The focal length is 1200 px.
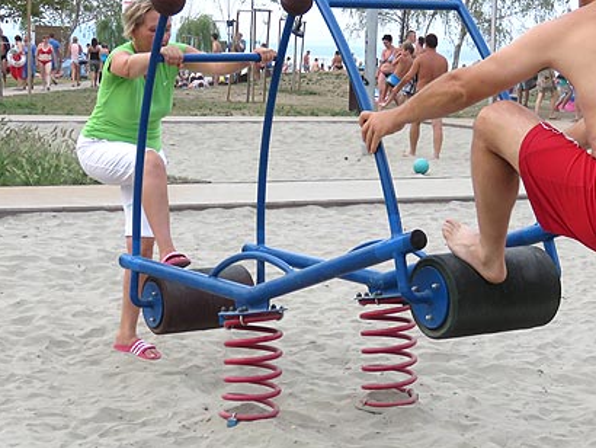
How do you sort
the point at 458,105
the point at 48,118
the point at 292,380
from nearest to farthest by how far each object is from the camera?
the point at 458,105 < the point at 292,380 < the point at 48,118

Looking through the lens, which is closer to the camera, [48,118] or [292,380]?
[292,380]

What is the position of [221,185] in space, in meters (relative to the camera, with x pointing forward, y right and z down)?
(9.96, -0.63, -0.32)

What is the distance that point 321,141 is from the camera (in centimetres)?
1614

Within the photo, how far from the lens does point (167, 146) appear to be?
14.8m

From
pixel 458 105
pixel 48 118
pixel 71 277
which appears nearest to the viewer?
pixel 458 105

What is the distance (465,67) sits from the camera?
10.0ft

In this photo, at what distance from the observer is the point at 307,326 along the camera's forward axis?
5.79m

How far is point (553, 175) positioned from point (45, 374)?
2629 mm

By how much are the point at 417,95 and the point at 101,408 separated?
1906 mm

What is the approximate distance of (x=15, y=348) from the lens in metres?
5.23

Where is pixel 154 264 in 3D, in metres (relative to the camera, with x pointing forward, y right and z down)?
(4.54, -0.54, 0.15)

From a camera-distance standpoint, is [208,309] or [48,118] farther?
[48,118]

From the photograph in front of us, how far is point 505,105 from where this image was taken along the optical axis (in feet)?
10.4

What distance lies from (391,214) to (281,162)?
1021 centimetres

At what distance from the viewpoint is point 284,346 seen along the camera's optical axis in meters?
5.40

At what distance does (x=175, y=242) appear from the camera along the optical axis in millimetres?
7459

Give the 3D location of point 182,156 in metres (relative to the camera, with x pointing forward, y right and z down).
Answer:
(13.82, -1.33, -0.78)

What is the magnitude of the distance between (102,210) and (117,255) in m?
1.42

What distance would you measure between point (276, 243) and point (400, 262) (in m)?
4.23

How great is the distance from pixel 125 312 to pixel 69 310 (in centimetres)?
77

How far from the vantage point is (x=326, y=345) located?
5.43 m

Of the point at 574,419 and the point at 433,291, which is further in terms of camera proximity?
the point at 574,419
